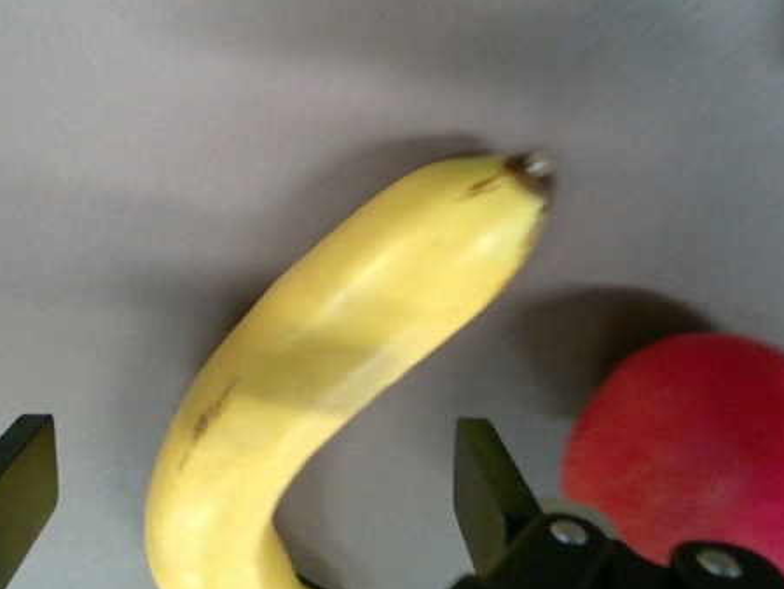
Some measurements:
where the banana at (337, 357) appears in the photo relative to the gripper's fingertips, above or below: above
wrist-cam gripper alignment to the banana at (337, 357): right by 20 mm, up by 23 mm
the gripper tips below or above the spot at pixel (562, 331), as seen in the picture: below
